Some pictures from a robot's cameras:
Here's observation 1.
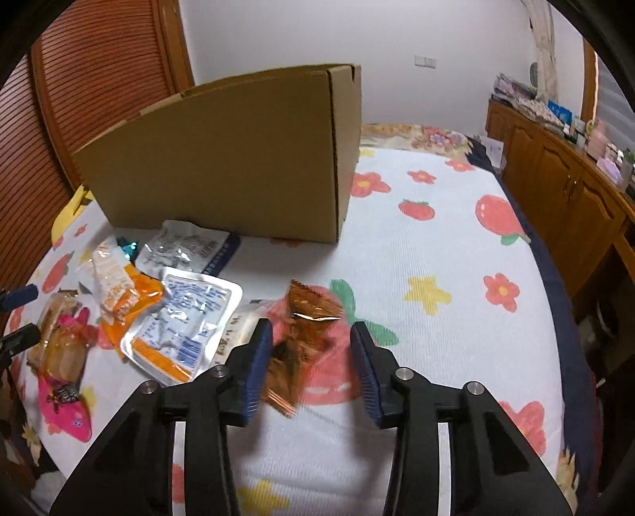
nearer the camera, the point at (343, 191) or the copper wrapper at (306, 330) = the copper wrapper at (306, 330)
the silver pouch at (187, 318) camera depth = 13.5cm
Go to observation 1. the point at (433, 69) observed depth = 124.8cm
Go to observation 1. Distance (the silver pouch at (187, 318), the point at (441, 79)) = 214.7cm
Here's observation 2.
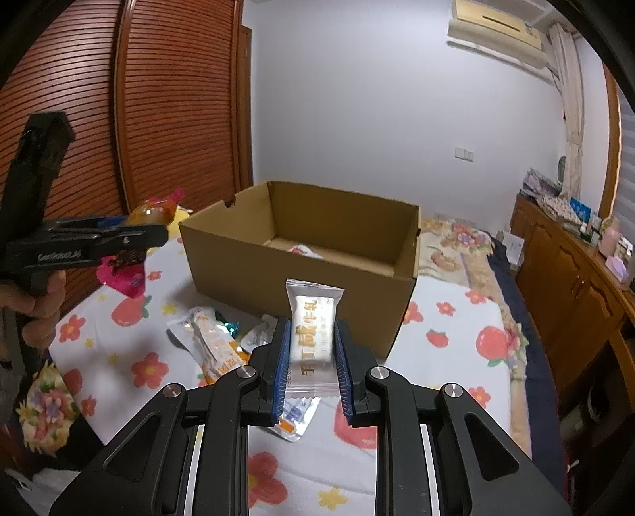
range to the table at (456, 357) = 26.2cm
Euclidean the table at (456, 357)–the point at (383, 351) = 10.8cm
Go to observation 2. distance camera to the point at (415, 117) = 157.4cm
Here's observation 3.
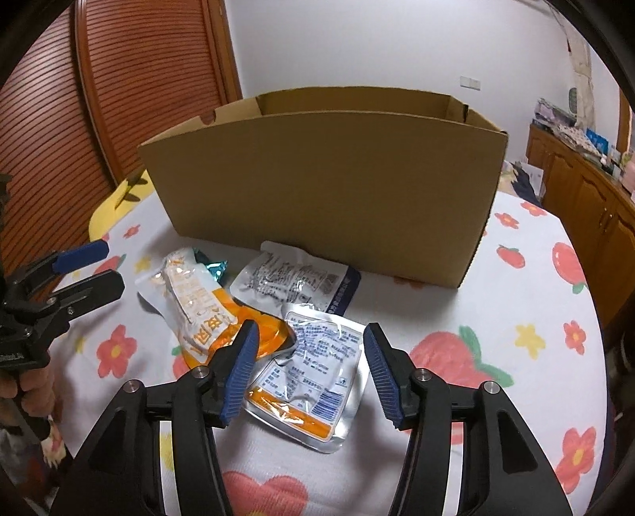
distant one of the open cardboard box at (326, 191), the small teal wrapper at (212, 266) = the small teal wrapper
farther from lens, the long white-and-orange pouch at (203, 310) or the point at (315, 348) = the long white-and-orange pouch at (203, 310)
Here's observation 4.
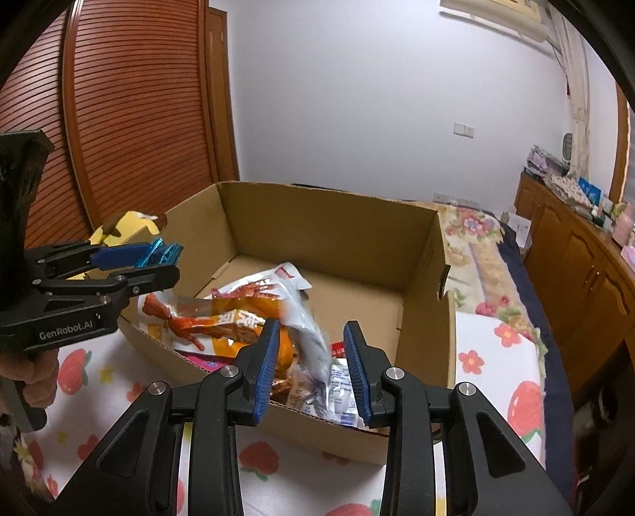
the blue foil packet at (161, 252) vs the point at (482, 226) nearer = the blue foil packet at (161, 252)
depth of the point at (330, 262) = 33.2cm
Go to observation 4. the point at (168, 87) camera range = 69.1cm
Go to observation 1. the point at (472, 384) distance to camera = 6.3cm
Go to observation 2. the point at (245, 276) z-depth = 28.8cm
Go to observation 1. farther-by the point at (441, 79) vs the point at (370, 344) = 119.6cm
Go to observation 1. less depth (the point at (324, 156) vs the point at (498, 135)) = the point at (324, 156)
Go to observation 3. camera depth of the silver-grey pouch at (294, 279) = 17.0cm
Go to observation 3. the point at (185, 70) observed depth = 71.2cm
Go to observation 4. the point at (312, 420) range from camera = 8.9cm
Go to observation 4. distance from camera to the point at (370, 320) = 27.9cm
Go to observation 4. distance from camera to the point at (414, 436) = 4.6cm
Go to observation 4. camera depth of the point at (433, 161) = 161.5cm
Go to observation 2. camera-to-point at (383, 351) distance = 26.3cm
